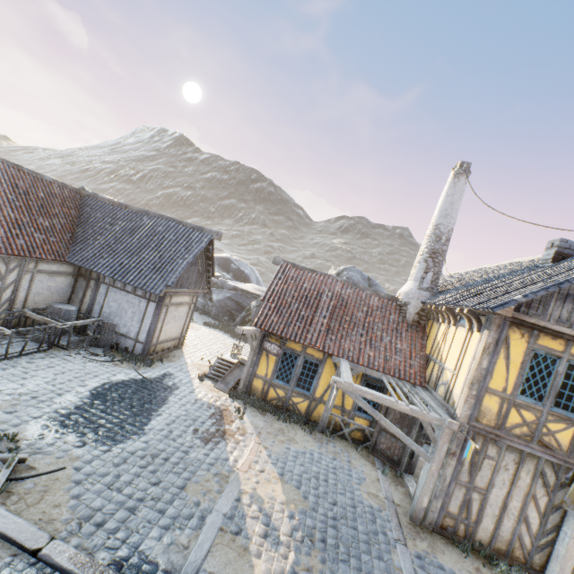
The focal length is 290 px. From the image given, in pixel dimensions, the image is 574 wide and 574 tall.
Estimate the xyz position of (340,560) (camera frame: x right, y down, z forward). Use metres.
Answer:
(1.08, 5.53, 5.81)

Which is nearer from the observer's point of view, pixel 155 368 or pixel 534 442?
pixel 534 442

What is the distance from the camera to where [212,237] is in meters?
13.1

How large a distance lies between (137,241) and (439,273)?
13063mm

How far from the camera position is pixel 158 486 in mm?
6125

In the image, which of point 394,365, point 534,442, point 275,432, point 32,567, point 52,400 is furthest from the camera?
point 394,365

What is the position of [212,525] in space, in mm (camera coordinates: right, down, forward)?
(-1473, 4683, 5645)

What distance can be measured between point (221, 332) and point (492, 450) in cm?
1647

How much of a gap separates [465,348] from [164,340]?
1166 cm

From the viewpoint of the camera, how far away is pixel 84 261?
11602mm

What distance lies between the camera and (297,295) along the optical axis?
12250 millimetres

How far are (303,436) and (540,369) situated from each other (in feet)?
23.6

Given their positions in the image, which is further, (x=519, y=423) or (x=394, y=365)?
(x=394, y=365)

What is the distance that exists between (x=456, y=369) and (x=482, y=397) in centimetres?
107

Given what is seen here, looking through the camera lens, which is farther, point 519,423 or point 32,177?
point 32,177

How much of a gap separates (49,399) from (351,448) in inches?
373

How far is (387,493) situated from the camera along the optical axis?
841 cm

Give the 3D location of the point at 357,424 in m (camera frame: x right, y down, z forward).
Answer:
(2.59, 5.06, 10.54)

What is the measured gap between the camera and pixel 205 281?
49.6ft

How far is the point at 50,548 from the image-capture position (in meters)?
4.36

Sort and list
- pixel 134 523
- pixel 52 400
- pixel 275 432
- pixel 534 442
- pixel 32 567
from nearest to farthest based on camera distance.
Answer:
pixel 32 567
pixel 134 523
pixel 534 442
pixel 52 400
pixel 275 432

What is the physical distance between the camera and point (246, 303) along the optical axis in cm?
2480

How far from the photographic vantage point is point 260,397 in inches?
449
